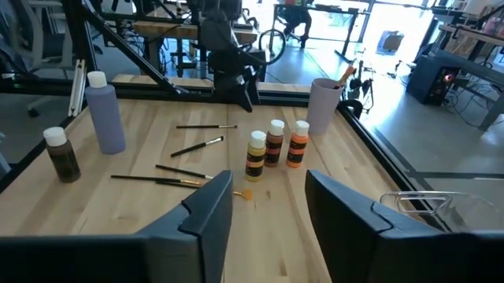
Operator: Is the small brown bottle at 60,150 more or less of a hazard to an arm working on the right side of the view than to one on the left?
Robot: less
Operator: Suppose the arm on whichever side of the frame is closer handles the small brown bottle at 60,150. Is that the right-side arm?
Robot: no
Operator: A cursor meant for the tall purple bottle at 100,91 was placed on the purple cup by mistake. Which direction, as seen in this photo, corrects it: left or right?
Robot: left
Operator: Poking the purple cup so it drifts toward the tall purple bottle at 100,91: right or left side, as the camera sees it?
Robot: right
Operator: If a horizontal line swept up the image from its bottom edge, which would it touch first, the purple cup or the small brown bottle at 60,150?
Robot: the small brown bottle
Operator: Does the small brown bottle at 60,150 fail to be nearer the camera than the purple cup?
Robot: no
